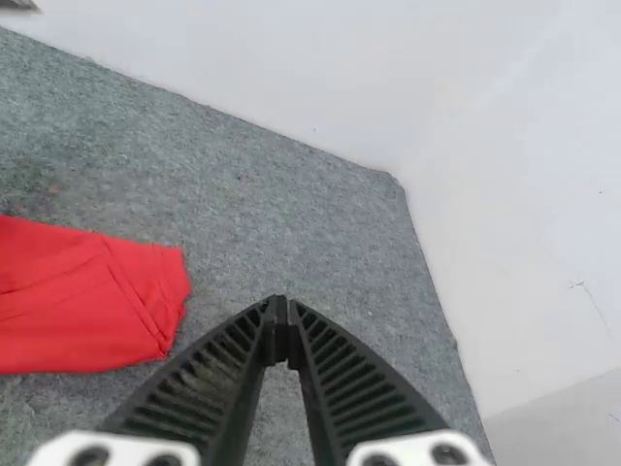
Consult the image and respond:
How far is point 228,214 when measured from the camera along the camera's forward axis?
0.51 meters

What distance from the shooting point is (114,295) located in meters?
0.37

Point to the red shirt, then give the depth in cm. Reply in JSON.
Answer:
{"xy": [88, 302], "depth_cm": 35.9}

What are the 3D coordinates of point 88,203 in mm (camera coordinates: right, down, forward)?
(-206, -25, 419)

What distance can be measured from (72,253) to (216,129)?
0.27 meters

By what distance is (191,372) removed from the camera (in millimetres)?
96

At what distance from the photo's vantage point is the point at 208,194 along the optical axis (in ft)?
1.67

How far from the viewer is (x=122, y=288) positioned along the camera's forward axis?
0.38 m

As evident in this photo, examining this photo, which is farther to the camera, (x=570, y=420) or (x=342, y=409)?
(x=570, y=420)

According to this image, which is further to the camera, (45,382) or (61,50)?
(61,50)

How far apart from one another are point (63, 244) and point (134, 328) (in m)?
0.10

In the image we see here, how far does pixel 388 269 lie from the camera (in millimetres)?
623

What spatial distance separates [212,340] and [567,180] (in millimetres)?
578

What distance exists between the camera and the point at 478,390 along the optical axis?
611mm

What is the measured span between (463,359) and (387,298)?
0.504 ft

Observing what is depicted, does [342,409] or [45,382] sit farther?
[45,382]

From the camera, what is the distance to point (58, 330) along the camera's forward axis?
33.4cm

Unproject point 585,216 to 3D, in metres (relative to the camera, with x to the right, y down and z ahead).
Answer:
(0.335, -0.016, 0.532)
